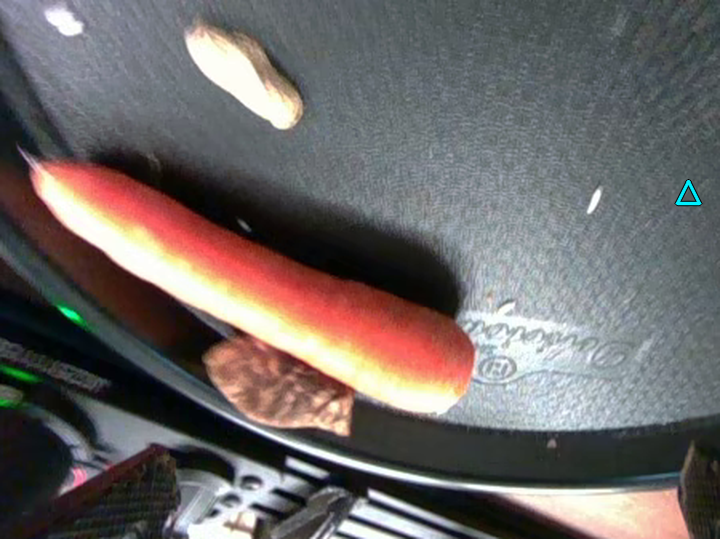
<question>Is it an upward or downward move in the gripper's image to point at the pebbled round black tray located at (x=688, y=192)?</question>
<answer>up</answer>
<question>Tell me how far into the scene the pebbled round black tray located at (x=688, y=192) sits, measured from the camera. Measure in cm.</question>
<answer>approx. 15.1 centimetres</answer>
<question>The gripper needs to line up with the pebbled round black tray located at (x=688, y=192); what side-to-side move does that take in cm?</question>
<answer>7.4 centimetres to the right</answer>
